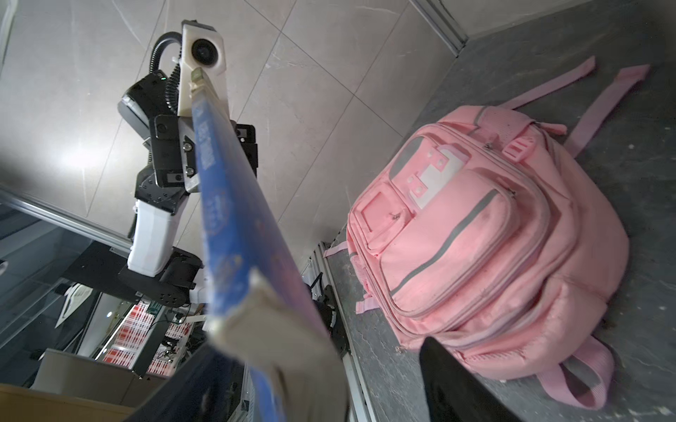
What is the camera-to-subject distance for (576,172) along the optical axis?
27.7 cm

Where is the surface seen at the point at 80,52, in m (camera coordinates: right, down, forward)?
(-0.608, -0.374, 0.593)

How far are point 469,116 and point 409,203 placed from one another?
18.5 centimetres

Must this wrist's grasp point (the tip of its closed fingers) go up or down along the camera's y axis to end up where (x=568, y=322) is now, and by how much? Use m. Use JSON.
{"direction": "down", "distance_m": 0.044}

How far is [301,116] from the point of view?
2.352 feet

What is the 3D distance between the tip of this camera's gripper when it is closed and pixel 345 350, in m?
0.477

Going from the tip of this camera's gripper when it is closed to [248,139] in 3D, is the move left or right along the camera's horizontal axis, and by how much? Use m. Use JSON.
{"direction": "left", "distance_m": 0.086}

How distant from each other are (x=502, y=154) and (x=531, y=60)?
9.18 inches

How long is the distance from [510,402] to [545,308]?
0.113m

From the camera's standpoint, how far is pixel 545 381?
0.241 m

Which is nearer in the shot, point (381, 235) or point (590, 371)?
point (590, 371)

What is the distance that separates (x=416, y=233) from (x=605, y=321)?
8.55 inches

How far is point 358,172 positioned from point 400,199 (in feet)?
1.096

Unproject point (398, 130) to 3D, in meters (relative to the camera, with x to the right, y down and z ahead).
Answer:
(0.241, -0.244, 0.773)

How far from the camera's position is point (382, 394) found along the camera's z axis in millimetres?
393

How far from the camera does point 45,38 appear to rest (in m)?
0.575

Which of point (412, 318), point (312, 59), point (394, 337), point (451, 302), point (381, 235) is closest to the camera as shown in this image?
point (451, 302)

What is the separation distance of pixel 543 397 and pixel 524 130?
0.318 metres

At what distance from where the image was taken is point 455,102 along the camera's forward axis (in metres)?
0.571

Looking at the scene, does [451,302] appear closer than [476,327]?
No

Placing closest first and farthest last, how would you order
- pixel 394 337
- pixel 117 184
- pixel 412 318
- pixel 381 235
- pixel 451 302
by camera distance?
pixel 451 302 < pixel 412 318 < pixel 394 337 < pixel 381 235 < pixel 117 184

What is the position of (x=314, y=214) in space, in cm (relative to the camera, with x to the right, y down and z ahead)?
(-3.5, 1.3, 84.4)

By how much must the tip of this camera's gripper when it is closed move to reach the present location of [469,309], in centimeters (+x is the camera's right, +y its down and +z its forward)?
(17.7, 6.1, 19.1)

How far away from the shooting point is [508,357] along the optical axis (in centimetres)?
23.9

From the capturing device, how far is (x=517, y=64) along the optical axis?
0.459 metres

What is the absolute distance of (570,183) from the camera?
0.883 feet
